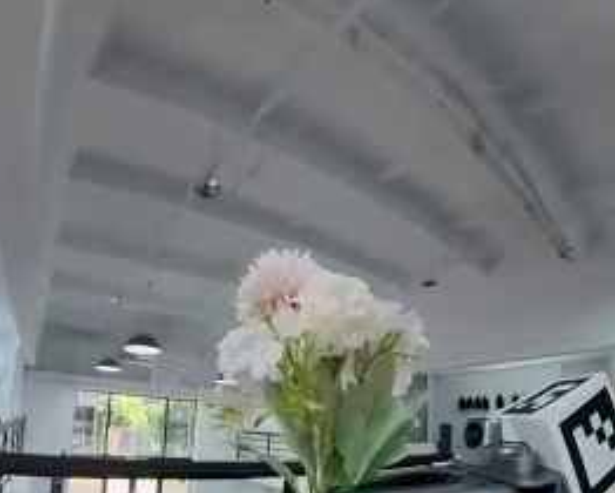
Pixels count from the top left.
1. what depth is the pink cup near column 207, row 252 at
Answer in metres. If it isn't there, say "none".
none
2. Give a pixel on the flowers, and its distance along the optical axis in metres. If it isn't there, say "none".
column 322, row 332, 0.18 m
